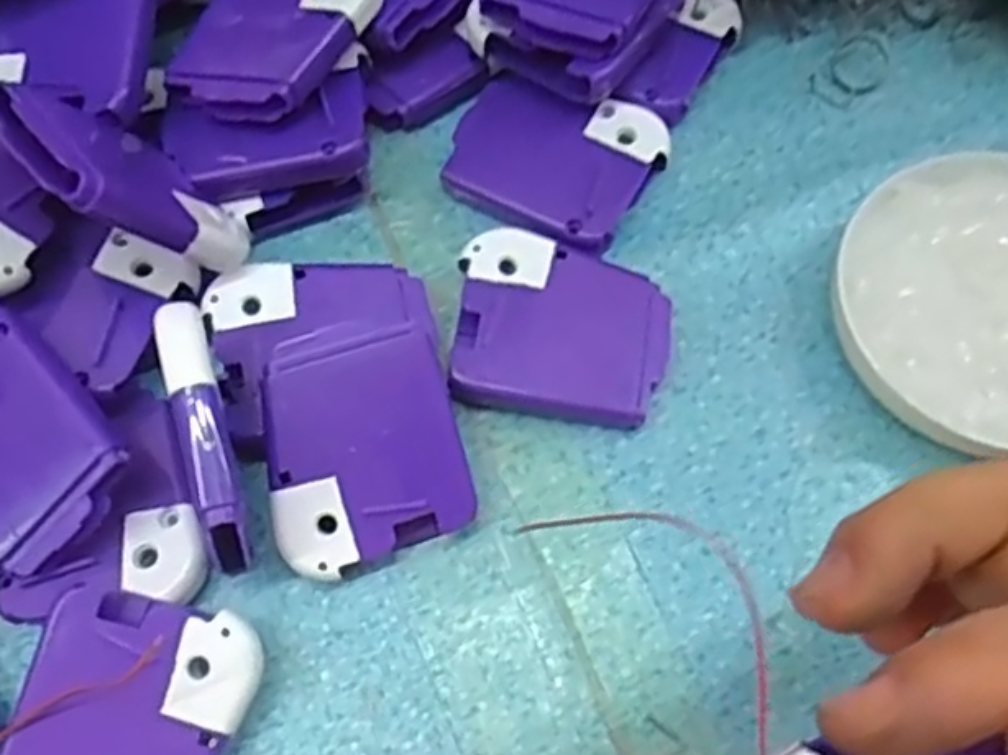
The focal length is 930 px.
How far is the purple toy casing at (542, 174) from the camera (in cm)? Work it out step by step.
Edges: (458, 123), (643, 189)
True size ≈ 6.2 cm
Size in pixels = √((643 - 458)² + (189 - 123)²) = 196 px
Distance = focal length · true size / size in pixels = 930 · 6.2 / 196 = 29.4 cm
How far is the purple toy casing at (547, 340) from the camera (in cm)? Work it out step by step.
Edges: (456, 324), (671, 324)
True size ≈ 6.2 cm
Size in pixels = 671 - 456 = 215 px
Distance = focal length · true size / size in pixels = 930 · 6.2 / 215 = 26.8 cm
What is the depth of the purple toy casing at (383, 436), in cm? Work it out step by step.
Edges: (339, 324), (339, 579)
True size ≈ 6.8 cm
Size in pixels = 579 - 324 = 255 px
Distance = focal length · true size / size in pixels = 930 · 6.8 / 255 = 24.8 cm
